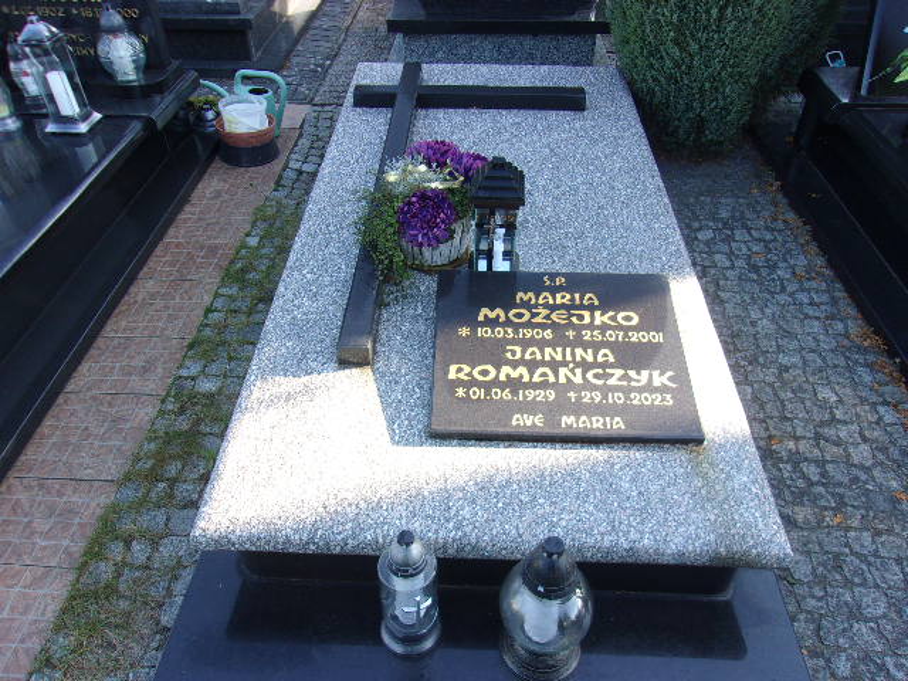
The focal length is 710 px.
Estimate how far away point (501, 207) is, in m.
1.52
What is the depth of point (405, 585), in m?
1.11
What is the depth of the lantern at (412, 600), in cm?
116.0
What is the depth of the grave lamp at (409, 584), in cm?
116.0
